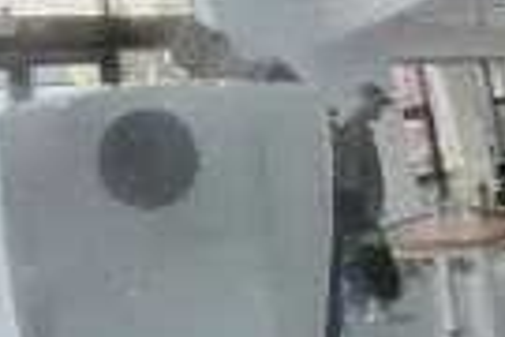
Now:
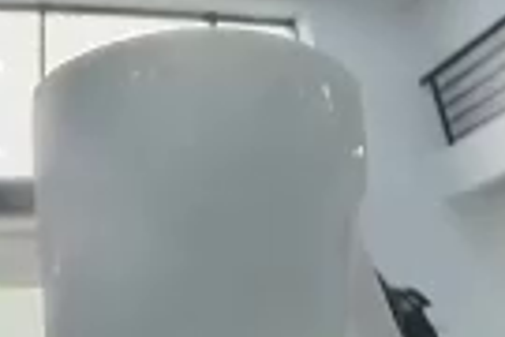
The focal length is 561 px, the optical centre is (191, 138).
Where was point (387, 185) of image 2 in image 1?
[255, 33]
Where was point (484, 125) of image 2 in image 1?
out of view
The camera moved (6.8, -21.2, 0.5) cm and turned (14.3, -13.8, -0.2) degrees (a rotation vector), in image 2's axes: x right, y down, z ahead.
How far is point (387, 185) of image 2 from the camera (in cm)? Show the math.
In image 1: (255, 33)
Lens distortion: too large to triangulate
Depth by eye ≈ 681.8 cm
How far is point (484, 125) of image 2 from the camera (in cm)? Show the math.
In image 1: out of view, so can't triangulate
Depth by eye ≈ 656.1 cm
